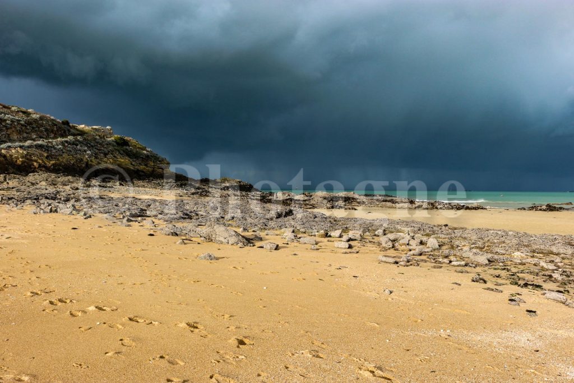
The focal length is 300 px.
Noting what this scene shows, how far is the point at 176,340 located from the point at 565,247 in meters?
15.4

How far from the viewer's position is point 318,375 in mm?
3248

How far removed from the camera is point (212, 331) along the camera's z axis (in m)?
4.06

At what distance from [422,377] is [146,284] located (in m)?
4.83

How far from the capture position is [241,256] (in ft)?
28.8

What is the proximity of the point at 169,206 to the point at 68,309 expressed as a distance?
16347 millimetres

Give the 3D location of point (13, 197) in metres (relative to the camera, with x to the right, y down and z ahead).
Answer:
(-15.98, 0.36, 17.66)

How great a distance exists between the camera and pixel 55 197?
19547mm

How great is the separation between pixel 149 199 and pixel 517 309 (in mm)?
24380

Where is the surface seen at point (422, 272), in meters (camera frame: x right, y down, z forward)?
(3.61, 2.14, 8.03)

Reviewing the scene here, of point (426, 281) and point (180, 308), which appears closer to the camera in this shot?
point (180, 308)

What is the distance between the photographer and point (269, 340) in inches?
156

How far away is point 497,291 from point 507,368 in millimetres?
3579

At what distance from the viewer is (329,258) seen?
932cm

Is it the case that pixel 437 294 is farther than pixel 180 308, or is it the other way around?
pixel 437 294

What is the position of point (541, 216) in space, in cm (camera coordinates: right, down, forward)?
(2389, 232, 2844)

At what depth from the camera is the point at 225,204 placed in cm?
2364

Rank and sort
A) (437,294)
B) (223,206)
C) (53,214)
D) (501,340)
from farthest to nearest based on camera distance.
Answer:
1. (223,206)
2. (53,214)
3. (437,294)
4. (501,340)

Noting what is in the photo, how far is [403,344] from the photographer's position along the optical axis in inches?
162

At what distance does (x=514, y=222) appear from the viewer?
913 inches

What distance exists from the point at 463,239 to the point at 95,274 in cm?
1465

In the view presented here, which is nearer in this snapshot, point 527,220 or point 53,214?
point 53,214

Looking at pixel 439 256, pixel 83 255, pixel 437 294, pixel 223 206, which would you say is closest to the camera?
pixel 437 294
